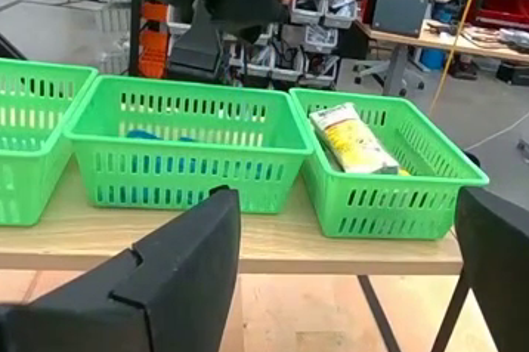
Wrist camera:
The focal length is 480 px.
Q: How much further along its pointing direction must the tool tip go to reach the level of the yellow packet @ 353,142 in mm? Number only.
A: 220
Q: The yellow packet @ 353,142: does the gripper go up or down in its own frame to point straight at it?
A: down
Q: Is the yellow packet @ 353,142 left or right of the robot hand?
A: right
